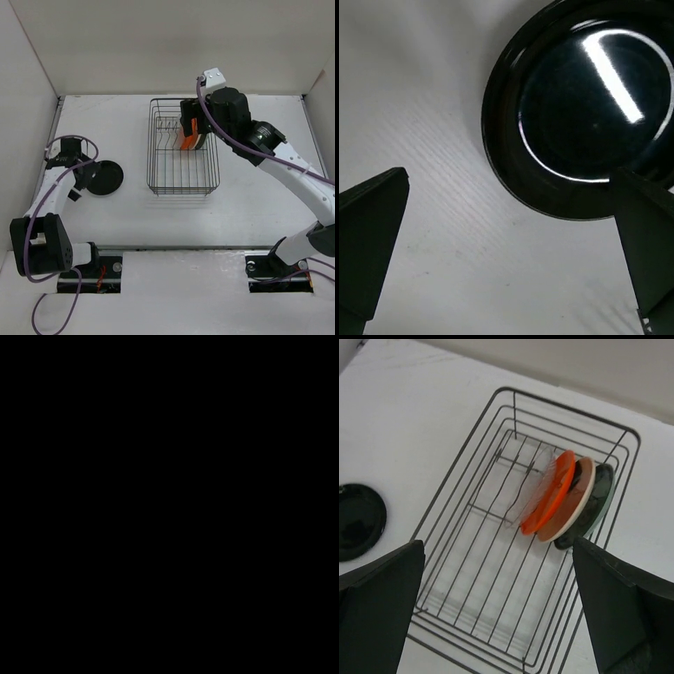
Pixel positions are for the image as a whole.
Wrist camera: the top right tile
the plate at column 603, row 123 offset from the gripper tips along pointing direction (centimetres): 5.7
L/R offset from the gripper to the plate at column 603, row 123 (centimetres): right by 5.8
